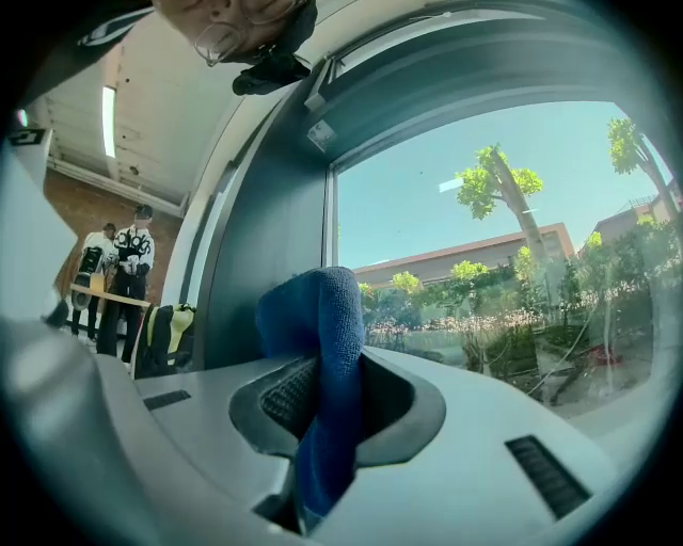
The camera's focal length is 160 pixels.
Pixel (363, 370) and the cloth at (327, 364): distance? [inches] 0.9 inches
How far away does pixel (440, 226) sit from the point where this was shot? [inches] 6.6 inches
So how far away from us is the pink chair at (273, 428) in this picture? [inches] There isn't a pink chair in this view.
